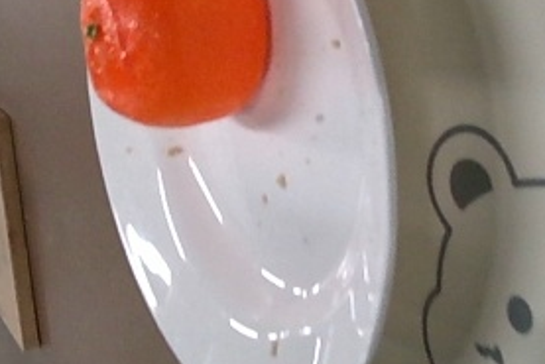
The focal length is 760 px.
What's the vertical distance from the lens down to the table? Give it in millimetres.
157
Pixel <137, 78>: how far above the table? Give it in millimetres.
61
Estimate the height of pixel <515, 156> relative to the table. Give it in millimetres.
0
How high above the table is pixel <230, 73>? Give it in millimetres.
28
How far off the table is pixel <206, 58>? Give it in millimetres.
39
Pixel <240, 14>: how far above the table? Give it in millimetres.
23
